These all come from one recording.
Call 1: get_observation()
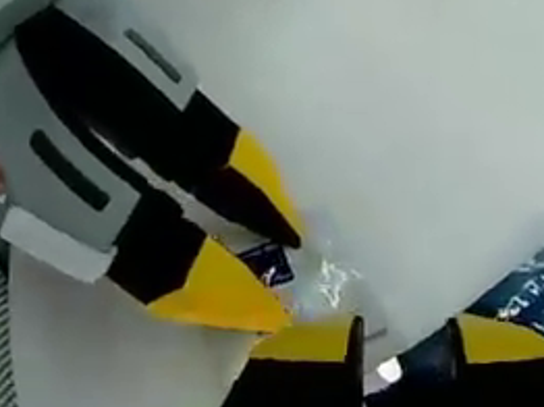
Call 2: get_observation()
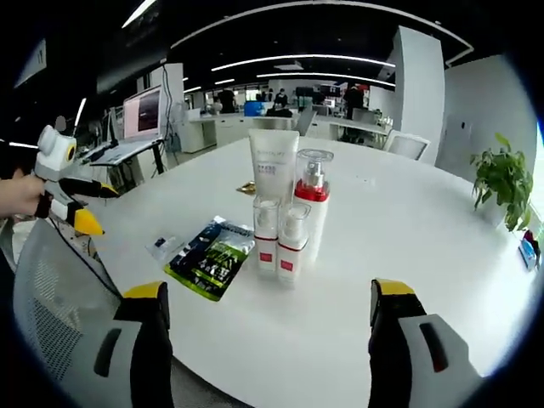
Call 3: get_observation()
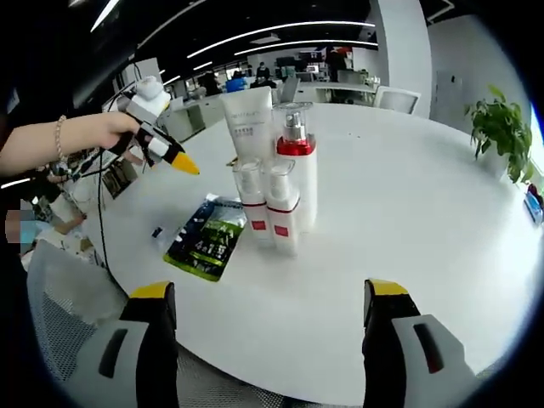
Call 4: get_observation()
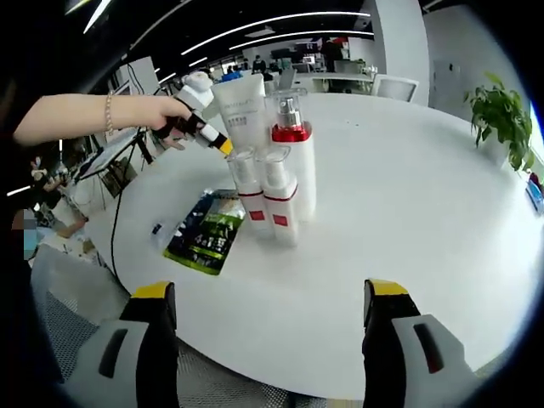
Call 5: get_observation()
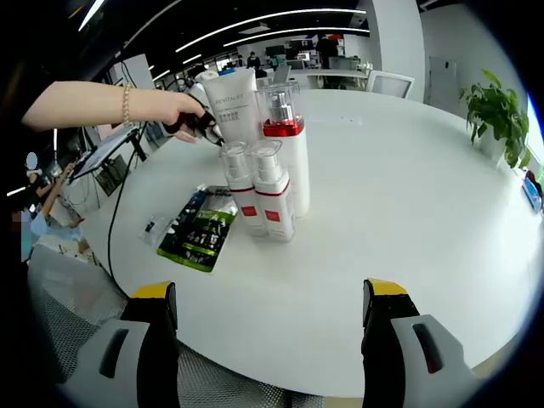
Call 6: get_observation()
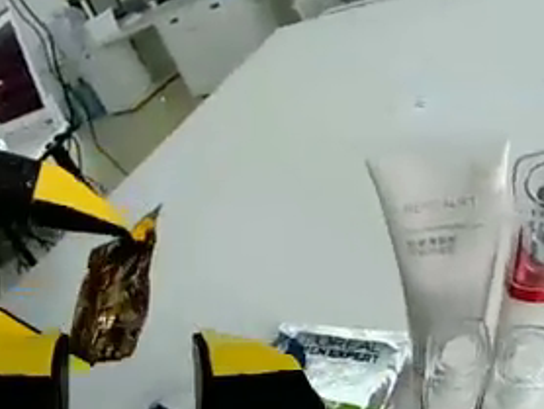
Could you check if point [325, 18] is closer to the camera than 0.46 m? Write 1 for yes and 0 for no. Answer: 0
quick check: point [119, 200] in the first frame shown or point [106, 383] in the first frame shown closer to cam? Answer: point [119, 200] in the first frame shown
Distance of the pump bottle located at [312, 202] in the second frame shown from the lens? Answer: 0.191 m
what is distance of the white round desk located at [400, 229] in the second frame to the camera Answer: 0.311 m
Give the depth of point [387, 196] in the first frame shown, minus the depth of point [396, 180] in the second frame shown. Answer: -0.348 m
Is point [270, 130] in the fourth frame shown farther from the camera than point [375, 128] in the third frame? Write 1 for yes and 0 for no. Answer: 0
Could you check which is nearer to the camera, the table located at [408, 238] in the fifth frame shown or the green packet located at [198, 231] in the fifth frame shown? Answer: the table
